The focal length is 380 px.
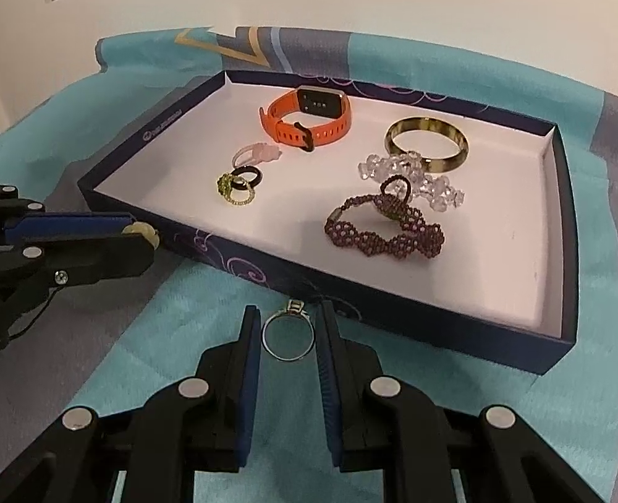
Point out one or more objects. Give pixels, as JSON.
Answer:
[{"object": "thin silver ring", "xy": [286, 338]}]

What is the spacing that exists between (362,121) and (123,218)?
0.207 metres

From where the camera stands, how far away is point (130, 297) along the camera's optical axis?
0.196 meters

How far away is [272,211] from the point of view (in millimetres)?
230

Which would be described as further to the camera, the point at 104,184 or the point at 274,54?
the point at 274,54

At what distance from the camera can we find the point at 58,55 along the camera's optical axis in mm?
600

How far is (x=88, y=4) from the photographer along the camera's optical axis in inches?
18.17

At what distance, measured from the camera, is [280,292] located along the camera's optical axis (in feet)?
0.627

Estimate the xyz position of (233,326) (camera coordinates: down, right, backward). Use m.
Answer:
(0.037, -0.036, -0.181)

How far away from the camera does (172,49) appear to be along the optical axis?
429mm

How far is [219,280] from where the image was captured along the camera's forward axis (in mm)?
199

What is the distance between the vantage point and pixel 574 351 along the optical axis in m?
0.151

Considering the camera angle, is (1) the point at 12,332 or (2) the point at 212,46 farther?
(2) the point at 212,46

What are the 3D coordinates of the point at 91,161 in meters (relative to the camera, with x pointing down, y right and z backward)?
(-0.078, -0.193, -0.291)

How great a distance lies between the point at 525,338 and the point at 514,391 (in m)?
0.031

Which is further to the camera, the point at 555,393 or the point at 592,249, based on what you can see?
the point at 592,249

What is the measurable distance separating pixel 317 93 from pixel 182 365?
0.226 meters

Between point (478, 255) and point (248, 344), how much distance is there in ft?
0.485
